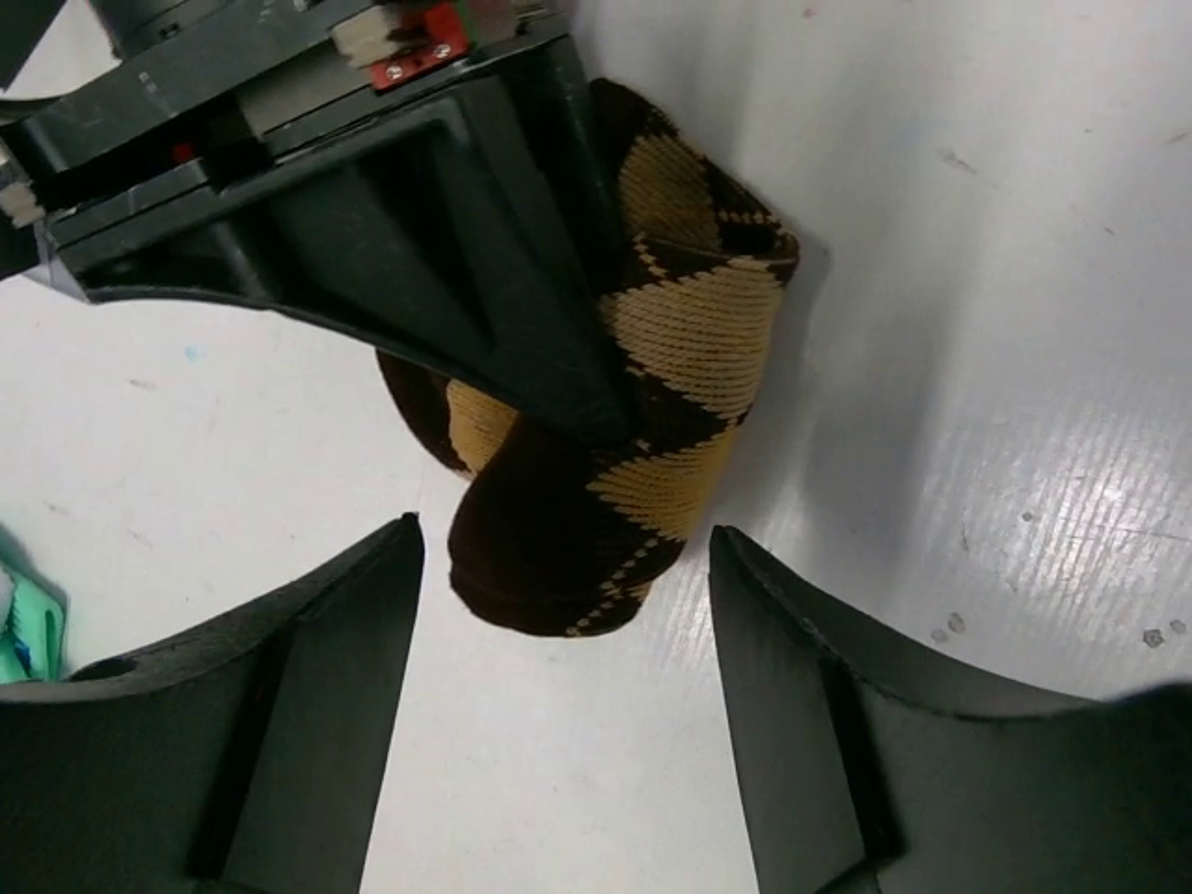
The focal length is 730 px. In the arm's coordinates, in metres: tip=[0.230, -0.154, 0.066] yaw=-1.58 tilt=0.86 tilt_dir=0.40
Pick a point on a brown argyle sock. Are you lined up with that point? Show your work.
Brown argyle sock: pixel (565, 531)
Where the gripper would land if it went straight down: (596, 524)
Offset right in the picture ≈ -0.007 m
Offset up in the picture ≈ -0.002 m
Picture right, in the arm's axes = (cos(yaw), sin(yaw)) = (cos(-1.58), sin(-1.58)) = (-0.009, -1.000)
Picture up, in the arm's axes = (-sin(yaw), cos(yaw)) = (1.000, -0.009)
Move = offset right × picture right + offset up × picture up = -0.007 × (-0.009, -1.000) + (-0.002) × (1.000, -0.009) = (-0.002, 0.007) m
Target = tip + move = (0.230, -0.154) + (-0.002, 0.007) = (0.228, -0.147) m
Distance to move = √((-0.002)² + 0.007²) = 0.007 m
Lined up (within 0.02 m)? 0.007 < 0.02, so yes
